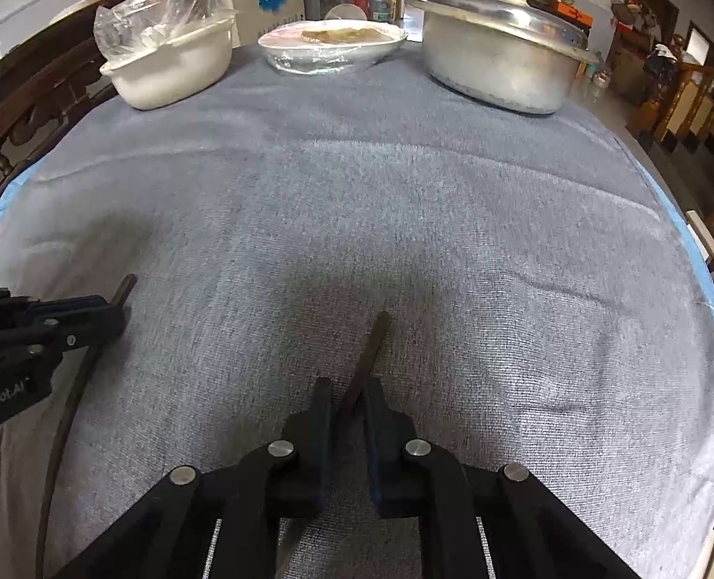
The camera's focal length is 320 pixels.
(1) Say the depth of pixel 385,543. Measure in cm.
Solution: Roughly 9.2 cm.
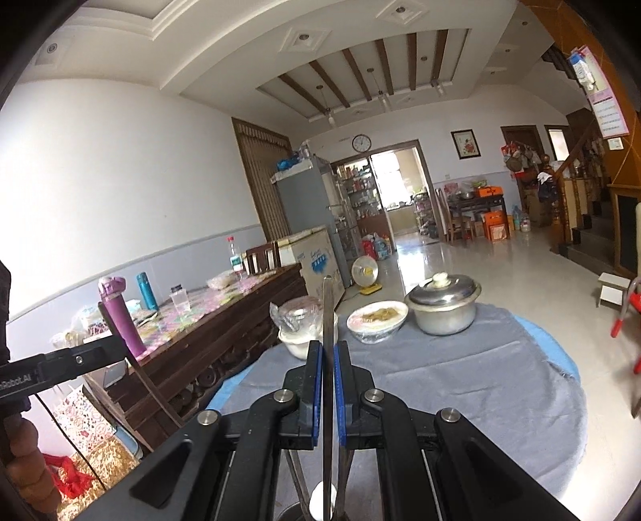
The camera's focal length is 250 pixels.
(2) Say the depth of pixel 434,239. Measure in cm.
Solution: Roughly 454.3 cm.
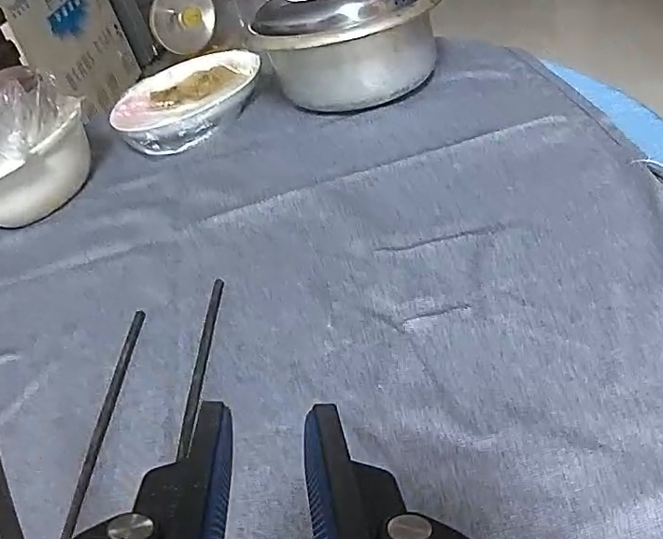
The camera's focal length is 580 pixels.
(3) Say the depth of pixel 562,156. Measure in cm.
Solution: Roughly 43.9 cm.
